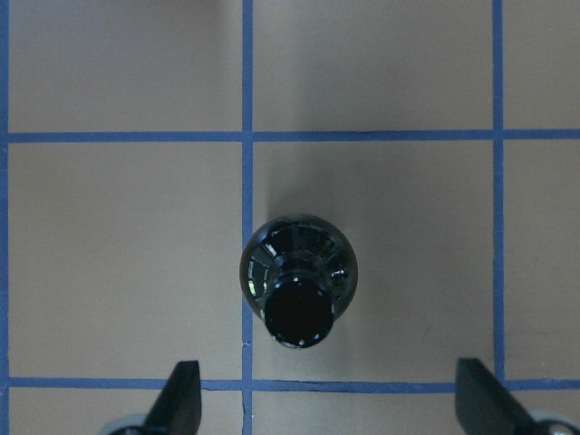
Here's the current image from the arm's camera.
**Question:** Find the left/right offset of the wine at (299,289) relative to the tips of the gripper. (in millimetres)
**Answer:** Left 10 mm

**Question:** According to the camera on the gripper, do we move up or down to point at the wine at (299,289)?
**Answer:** Up

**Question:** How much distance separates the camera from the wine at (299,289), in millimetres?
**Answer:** Around 154 mm

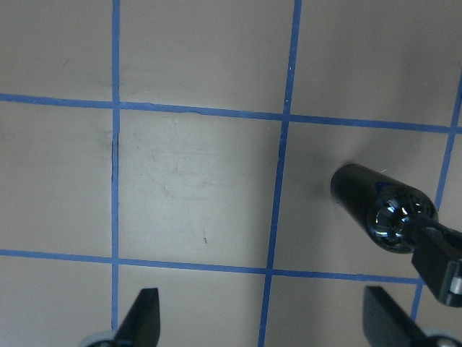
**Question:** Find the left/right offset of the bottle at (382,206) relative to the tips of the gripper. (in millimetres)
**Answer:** Right 140 mm

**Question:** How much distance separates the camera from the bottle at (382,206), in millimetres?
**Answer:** Around 339 mm

